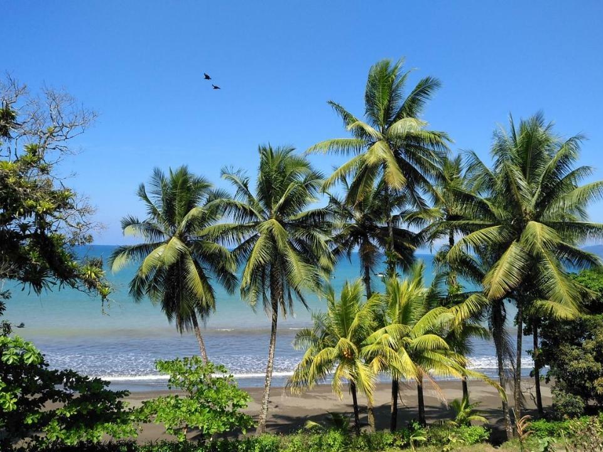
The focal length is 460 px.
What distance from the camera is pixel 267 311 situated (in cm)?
1664

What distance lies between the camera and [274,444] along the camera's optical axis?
37.9ft

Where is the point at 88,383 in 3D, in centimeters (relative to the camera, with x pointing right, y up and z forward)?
(-443, -329, 982)

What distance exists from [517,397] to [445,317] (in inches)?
174

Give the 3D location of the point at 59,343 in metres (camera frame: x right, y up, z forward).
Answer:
(-17.12, -8.32, 33.48)

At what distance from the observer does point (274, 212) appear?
15.0 meters

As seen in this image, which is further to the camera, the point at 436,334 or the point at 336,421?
the point at 336,421

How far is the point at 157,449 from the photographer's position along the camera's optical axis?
431 inches

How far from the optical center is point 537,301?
516 inches

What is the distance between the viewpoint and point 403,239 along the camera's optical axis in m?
16.9

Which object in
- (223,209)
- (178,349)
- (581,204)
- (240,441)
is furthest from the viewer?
(178,349)

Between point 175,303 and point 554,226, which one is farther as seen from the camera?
point 175,303

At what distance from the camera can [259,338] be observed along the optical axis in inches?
1454

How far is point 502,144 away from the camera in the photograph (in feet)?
46.5

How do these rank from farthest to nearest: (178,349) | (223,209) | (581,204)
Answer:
(178,349)
(223,209)
(581,204)

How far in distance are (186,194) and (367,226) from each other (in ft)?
21.7

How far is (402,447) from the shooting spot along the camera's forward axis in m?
12.6

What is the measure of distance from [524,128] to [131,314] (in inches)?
1673

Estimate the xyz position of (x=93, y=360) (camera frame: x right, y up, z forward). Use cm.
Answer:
(-1279, -825, 2892)

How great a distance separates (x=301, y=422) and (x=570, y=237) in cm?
1163

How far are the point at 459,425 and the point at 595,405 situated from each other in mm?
4448

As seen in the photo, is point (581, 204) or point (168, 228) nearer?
point (581, 204)

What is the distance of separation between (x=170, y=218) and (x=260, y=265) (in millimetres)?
3508
